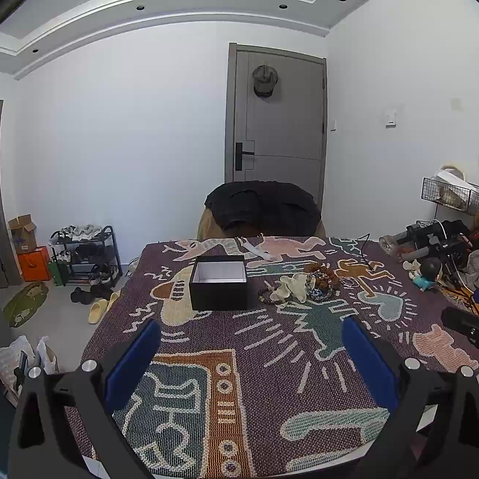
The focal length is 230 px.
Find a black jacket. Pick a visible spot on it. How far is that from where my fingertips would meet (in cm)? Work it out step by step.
Where the fingertips would meet: pixel (251, 311), depth ≈ 13.1 cm
Black jacket: pixel (264, 209), depth ≈ 90.6 cm
Ahead = object depth - fingertip depth = 90.6 - 13.1 = 77.5 cm
Right of the fingertips ≈ 5.0 cm
Down from the fingertips ≈ -20.7 cm
Distance = √(ahead² + right² + down²) = √(77.5² + 5.0² + (-20.7)²) = 80.4 cm
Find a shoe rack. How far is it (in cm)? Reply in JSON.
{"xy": [84, 255], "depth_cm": 160.3}
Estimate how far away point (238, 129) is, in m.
1.651
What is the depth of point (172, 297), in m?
0.440
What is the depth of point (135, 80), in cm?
128.6
